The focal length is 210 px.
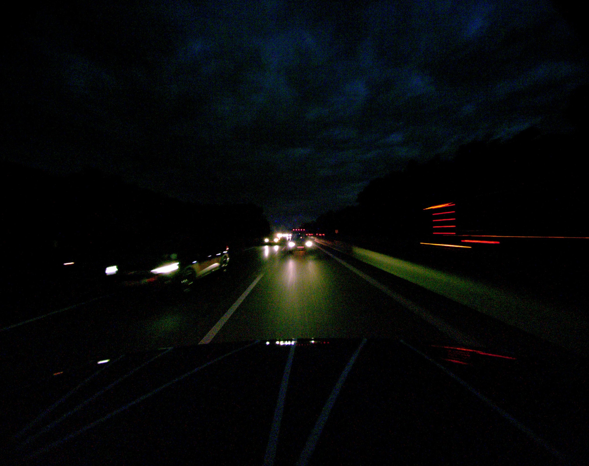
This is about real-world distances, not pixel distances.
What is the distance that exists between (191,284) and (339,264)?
7.00 meters

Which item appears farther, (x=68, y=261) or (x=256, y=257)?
(x=256, y=257)

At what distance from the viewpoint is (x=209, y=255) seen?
279 inches

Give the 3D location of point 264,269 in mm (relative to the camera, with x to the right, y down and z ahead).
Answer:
(-1465, 1591, 9602)

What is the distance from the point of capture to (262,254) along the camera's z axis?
1632 centimetres

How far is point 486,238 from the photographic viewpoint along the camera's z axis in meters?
16.3

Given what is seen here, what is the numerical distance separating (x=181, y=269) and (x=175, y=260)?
0.49 meters

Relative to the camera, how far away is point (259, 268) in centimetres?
999

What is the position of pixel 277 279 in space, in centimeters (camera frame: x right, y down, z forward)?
(-66, 160, 755)

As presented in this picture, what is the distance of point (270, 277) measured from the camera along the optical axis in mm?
7926

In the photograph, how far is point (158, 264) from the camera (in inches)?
205

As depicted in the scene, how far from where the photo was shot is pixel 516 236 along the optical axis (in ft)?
40.3

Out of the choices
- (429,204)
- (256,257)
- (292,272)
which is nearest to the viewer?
(292,272)

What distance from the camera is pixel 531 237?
37.7 feet

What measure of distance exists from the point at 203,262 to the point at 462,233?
18.9m

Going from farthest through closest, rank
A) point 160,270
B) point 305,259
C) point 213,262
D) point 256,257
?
1. point 256,257
2. point 305,259
3. point 213,262
4. point 160,270

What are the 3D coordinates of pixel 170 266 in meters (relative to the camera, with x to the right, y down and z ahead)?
(-3.15, 0.78, 5.19)

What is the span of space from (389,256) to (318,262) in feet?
13.8

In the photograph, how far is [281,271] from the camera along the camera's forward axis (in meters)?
9.09

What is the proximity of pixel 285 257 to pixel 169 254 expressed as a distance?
8.93 metres

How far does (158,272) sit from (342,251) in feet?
41.4

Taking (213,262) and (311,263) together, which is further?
(311,263)

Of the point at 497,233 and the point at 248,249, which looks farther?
the point at 248,249
